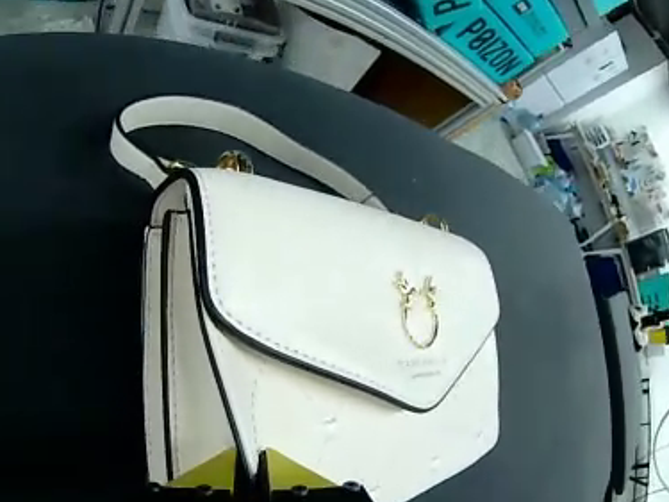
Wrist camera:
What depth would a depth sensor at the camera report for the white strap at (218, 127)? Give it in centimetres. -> 22.1
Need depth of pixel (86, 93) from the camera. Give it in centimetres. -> 17.4
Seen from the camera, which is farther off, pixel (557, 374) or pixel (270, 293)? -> pixel (557, 374)
